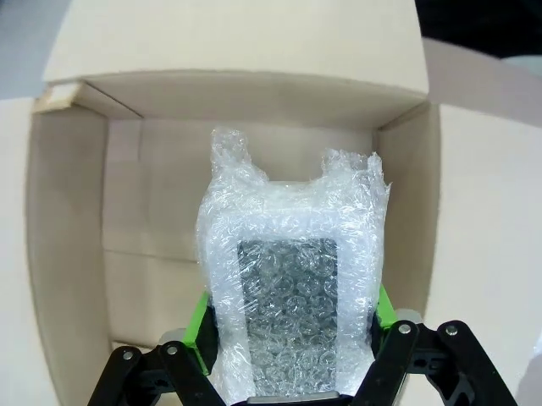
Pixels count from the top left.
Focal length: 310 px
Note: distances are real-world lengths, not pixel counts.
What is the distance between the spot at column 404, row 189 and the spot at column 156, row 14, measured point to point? I'd say 19.2 cm.
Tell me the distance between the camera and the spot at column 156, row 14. The depth is 14.5 cm.
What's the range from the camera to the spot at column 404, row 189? 19.4 cm from the camera.
